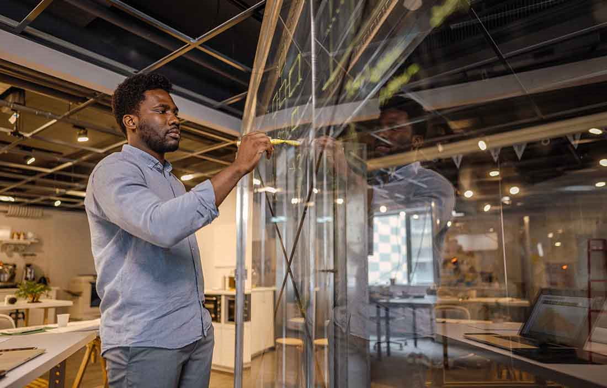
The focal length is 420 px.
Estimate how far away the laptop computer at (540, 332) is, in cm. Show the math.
Opposite edges: (464, 335), (587, 336)
Real size ~ 37.0 cm
Size in pixels = sqrt((587 - 464)**2 + (336 - 335)**2) = 123 px
Depth = focal length * real size / size in pixels = 420 * 37.0 / 123 = 126.3 cm
